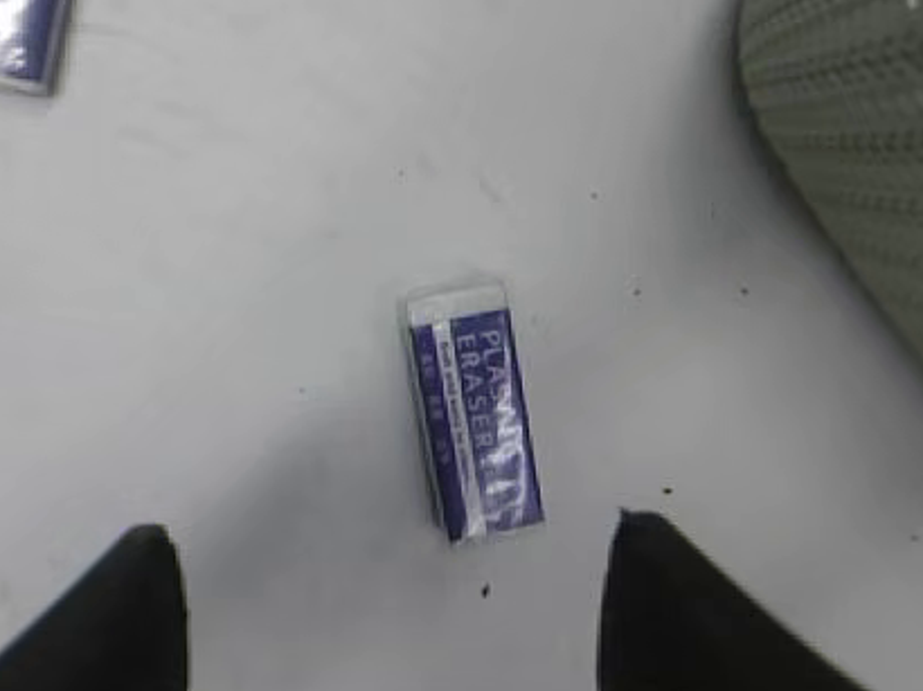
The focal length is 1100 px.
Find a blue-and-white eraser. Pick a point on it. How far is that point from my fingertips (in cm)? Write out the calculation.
Where the fingertips would meet: pixel (401, 607), depth: about 12.1 cm
Blue-and-white eraser: pixel (460, 329), depth: about 21.6 cm
Forward = object depth - fingertip depth = 21.6 - 12.1 = 9.5 cm
Right of the fingertips: about 1.1 cm
Down from the fingertips: about -3.5 cm
Straight-line distance = sqrt(forward^2 + right^2 + down^2) = sqrt(9.5^2 + 1.1^2 + (-3.5)^2) = 10.2 cm
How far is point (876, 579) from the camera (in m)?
0.24
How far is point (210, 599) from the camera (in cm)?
22.1
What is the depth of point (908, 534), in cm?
24.4
